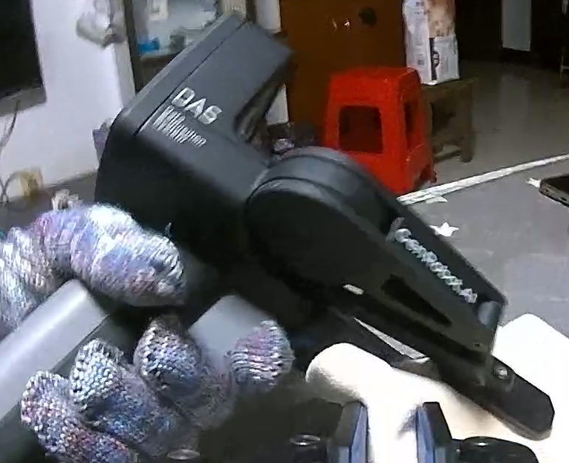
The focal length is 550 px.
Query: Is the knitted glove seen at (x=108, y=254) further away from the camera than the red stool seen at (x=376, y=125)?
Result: No
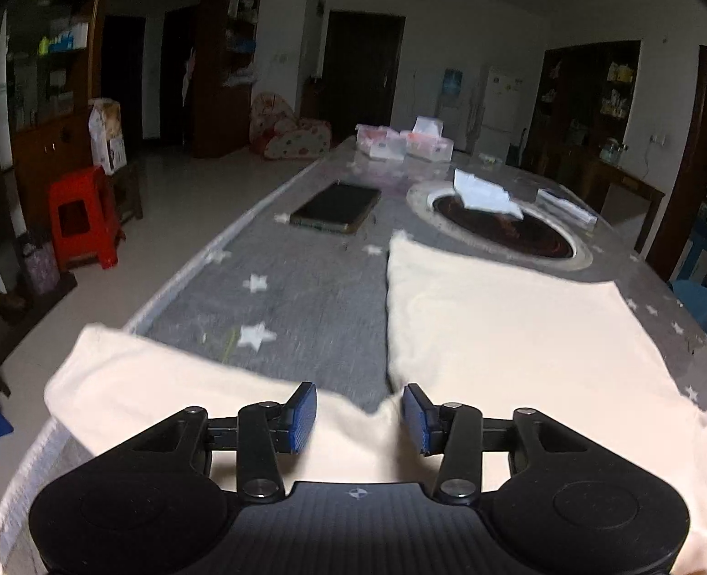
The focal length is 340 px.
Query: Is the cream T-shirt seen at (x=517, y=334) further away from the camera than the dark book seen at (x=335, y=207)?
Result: No
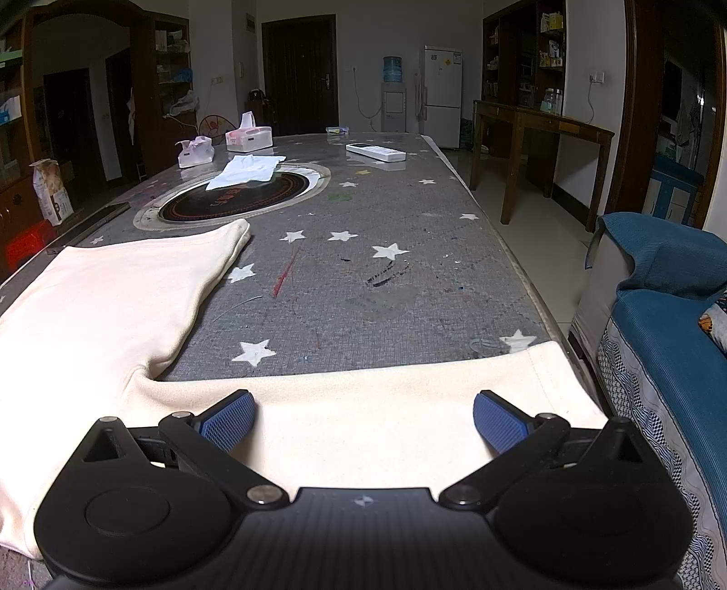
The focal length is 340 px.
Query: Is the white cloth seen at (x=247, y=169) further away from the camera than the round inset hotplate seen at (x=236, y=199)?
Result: Yes
